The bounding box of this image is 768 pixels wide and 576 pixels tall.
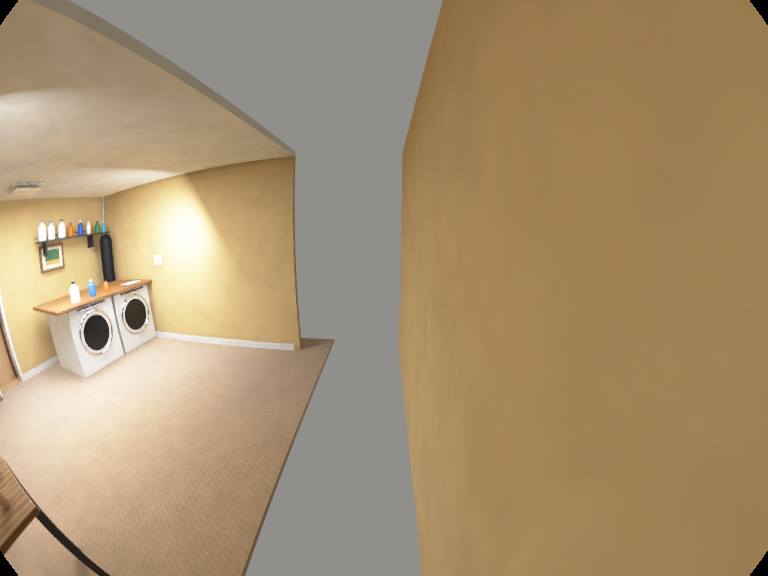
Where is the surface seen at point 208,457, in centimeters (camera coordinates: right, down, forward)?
(-144.4, 139.5, 169.4)

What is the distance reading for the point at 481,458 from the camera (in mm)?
519

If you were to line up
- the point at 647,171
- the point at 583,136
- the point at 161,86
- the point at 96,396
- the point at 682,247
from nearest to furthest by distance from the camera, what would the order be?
1. the point at 682,247
2. the point at 647,171
3. the point at 583,136
4. the point at 161,86
5. the point at 96,396

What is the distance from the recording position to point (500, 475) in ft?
1.346

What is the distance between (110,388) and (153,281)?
6.828 feet

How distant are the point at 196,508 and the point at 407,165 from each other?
340.2 centimetres

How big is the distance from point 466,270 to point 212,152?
10.753ft

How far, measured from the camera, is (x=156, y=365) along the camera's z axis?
294.1 centimetres

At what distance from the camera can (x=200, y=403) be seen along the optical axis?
2.376 metres

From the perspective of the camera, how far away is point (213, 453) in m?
1.752

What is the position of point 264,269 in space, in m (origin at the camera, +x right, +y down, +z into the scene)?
(-1.642, -0.254, 3.613)

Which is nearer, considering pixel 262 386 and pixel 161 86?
pixel 161 86

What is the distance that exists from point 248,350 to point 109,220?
153.92 inches

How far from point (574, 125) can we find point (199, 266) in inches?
177.78

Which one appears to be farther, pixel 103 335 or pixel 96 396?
pixel 103 335

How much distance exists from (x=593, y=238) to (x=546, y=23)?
31.3 cm

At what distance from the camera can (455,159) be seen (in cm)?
79.6

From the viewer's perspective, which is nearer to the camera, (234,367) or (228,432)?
(228,432)

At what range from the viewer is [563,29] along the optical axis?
0.188 m

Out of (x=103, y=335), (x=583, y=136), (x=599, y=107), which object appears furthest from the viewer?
(x=103, y=335)

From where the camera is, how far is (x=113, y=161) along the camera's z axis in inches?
73.61

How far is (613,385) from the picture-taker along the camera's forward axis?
0.635 ft

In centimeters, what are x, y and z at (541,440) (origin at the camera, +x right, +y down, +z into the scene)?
(21.9, 21.2, 30.6)
